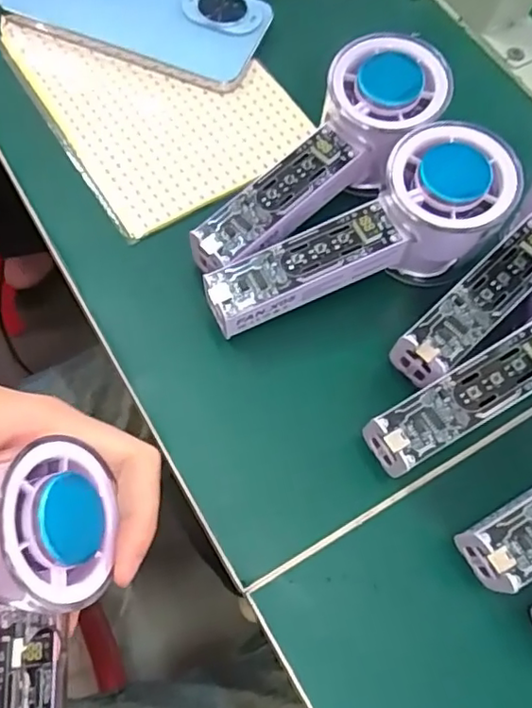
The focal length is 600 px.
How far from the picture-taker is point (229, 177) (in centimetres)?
33.6

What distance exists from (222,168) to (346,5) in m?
0.17

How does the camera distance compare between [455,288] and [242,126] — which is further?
[242,126]

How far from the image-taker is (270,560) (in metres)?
0.26

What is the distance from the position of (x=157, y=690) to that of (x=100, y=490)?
31.8cm

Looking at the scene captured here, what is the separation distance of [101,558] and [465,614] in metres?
0.16

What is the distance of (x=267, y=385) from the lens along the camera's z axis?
296 mm

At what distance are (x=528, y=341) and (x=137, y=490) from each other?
0.18 meters

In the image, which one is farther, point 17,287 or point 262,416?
point 17,287

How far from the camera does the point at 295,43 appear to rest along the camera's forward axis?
1.323ft

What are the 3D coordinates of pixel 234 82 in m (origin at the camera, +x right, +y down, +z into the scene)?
(-0.019, -0.159, 0.355)

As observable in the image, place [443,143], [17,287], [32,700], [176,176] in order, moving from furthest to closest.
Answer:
[17,287] → [176,176] → [443,143] → [32,700]

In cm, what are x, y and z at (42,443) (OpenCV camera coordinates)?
(-7.7, 3.1, 20.1)

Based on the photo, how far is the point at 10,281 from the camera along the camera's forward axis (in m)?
0.95

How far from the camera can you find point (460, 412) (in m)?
0.26

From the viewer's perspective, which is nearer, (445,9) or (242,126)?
(242,126)

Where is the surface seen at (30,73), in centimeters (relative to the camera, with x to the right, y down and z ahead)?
(-13.9, -16.6, 34.6)

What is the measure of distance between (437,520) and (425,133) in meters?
0.18

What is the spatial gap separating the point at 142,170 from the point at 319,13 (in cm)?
17.9

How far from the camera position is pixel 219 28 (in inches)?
14.40

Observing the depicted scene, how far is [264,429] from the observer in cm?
29.2

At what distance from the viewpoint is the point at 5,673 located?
182 mm

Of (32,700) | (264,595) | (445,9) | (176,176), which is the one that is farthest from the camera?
(445,9)
